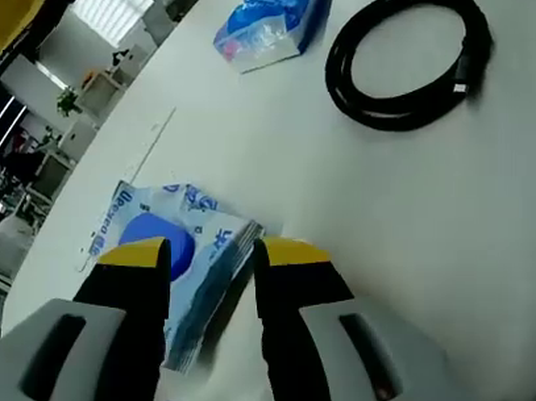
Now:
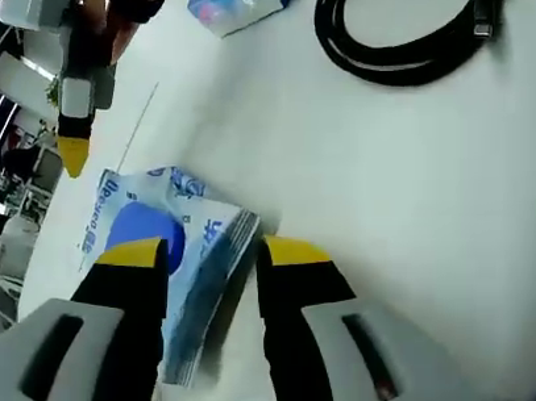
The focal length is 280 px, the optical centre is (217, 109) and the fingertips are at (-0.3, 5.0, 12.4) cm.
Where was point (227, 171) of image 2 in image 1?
[238, 190]
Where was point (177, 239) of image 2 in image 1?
[186, 247]
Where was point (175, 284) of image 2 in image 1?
[181, 286]
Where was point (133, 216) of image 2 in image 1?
[145, 225]
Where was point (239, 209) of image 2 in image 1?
[247, 221]
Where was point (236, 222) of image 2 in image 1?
[244, 232]
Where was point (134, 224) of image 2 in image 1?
[145, 231]
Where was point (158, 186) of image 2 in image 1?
[173, 200]
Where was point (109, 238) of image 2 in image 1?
[119, 243]
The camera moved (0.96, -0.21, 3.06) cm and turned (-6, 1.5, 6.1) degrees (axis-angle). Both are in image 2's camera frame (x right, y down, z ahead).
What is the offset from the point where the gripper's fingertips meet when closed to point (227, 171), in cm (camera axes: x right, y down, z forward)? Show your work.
Same point in image 1: (238, 190)
Lens distortion: too large to triangulate
Depth by eye ≈ 18.8 cm
Right of the camera = (x − centre x) × depth / focal length = (227 − 217) × 18.8 / 280 = 0.7 cm
Down from the camera = (y − centre y) × depth / focal length = (171 − 109) × 18.8 / 280 = 4.2 cm
Offset = (right, down, depth) − fingertips = (0.7, 4.2, 18.8) − (-0.3, 5.0, 12.4) = (1.0, -0.8, 6.4) cm
Between the fingers? no
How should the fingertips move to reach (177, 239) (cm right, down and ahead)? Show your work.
Same point in image 1: (186, 247)
Lens distortion: significant, but it mostly cancels in the depth
With the camera's turn undone = (186, 247) rotated by (6, -1.5, -6.1) degrees = (193, 215)
Shift in y = 215 − 239 = -24 px
Pixels from centre = 215 − 109 = 106 px
Depth = (focal length × move down − pixels from centre × move ahead) / shift = (280 × (-0.21) − 106 × 3.06) / (-24) = (-58.8 − 324.36) / (-24) = -383.16 / (-24) = 16.0 cm
Right of the camera ≈ -2.5 cm
Down from the camera ≈ 8.1 cm
Offset = (right, down, depth) − fingertips = (-2.5, 8.1, 16.0) − (-0.3, 5.0, 12.4) = (-2.2, 3.1, 3.6) cm
Between the fingers? no
